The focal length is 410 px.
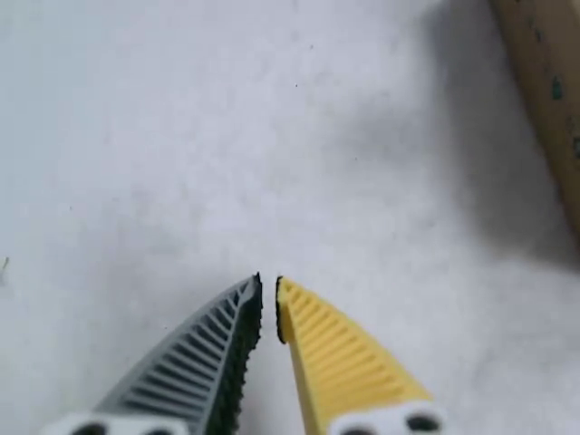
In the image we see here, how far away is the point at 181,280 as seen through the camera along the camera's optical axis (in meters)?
0.184

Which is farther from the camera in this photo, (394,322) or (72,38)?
(72,38)

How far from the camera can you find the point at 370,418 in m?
0.077

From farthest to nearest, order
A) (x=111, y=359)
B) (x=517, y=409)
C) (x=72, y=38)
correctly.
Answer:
(x=72, y=38), (x=111, y=359), (x=517, y=409)

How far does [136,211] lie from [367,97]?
0.124 metres

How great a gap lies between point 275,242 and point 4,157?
7.39 inches

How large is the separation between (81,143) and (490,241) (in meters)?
0.214

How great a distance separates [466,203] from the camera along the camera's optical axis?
15.8 centimetres

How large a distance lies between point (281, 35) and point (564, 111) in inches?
5.38

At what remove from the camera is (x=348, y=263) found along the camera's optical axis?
0.538 ft

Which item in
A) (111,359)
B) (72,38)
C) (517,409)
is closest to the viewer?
(517,409)

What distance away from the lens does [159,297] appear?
18.5 centimetres

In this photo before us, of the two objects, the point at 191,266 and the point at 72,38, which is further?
the point at 72,38

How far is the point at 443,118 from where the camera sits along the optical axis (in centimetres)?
17.2

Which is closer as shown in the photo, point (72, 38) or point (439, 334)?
point (439, 334)

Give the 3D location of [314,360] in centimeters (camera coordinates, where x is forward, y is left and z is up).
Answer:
(9.9, -0.5, -3.4)

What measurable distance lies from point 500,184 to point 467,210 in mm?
16

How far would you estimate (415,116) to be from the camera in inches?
6.93

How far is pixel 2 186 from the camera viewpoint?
24.0cm

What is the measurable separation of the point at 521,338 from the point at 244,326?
9.5cm

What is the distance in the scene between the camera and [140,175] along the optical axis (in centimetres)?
21.1

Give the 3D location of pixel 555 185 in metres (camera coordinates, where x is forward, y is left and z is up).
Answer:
(0.151, -0.097, 0.012)

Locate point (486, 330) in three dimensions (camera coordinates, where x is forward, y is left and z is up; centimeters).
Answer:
(14.3, -6.7, -3.9)
